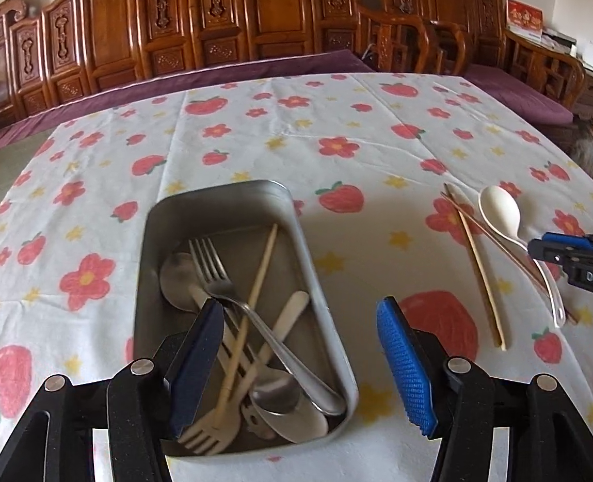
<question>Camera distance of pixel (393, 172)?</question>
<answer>Approximately 14.4 inches.</answer>
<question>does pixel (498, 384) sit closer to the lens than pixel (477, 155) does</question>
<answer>Yes.</answer>
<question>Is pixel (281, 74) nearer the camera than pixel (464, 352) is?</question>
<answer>No.</answer>
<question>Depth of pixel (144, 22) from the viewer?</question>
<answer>Approximately 36.9 inches.</answer>
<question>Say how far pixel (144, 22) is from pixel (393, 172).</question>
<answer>Approximately 47.7 inches.</answer>
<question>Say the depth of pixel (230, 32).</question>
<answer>Approximately 40.7 inches.</answer>
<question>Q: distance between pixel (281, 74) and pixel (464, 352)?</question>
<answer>Approximately 38.9 inches.</answer>
